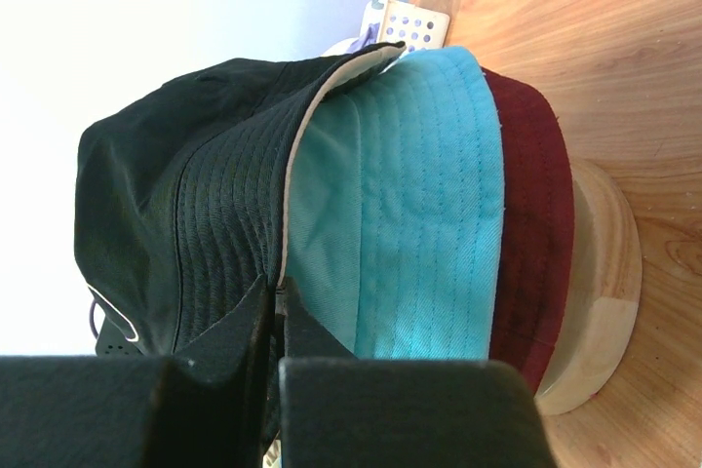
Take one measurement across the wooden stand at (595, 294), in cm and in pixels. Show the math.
Actual size ~ 11.2 cm
Opposite edges: (579, 405), (612, 181)
Size in the image = sqrt((612 - 579)**2 + (405 - 181)**2) = 226 px
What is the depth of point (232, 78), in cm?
19.6
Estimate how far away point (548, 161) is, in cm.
15.9
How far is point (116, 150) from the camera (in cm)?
18.4
